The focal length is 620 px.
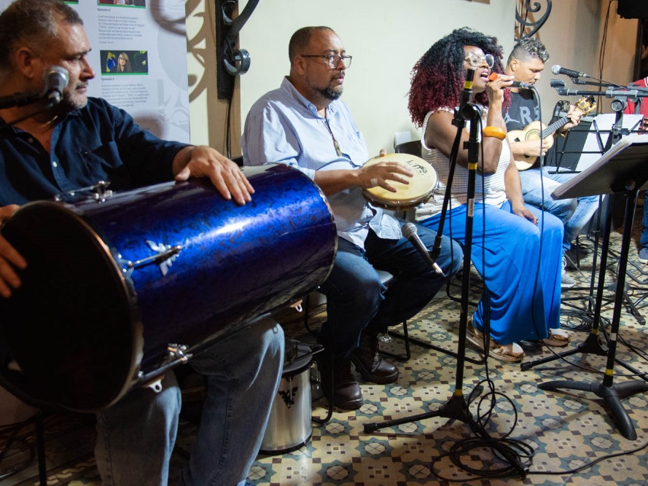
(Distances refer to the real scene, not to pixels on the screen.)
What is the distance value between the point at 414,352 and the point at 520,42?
217cm

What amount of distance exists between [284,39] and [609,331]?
2152mm

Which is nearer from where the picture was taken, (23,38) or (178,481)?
(23,38)

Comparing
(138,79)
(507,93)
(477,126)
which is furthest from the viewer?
(507,93)

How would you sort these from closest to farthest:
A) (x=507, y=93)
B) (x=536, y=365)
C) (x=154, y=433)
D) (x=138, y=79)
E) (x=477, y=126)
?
(x=154, y=433) → (x=477, y=126) → (x=138, y=79) → (x=536, y=365) → (x=507, y=93)

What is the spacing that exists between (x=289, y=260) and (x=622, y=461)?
1.41 meters

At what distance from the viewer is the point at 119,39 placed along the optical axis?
7.30ft

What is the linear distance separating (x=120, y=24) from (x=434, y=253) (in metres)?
1.44

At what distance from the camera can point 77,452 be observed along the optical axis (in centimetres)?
215

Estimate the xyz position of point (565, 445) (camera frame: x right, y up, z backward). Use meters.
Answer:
(0.86, -0.72, -2.22)

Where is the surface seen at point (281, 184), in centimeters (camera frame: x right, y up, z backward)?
(-11, 16, -163)

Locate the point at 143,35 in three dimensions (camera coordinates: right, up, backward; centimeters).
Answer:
(-68, 78, -229)

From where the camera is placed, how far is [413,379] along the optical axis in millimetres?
2669

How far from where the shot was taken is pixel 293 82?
2.50 meters

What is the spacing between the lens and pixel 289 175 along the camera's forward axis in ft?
5.52

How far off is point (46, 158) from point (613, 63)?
5.86 metres

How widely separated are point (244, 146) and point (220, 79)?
46 cm

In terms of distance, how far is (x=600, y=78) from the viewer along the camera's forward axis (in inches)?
231

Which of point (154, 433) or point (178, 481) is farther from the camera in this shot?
point (178, 481)

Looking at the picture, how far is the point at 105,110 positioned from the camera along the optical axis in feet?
5.94

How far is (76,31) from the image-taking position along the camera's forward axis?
158cm

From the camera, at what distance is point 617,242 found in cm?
468
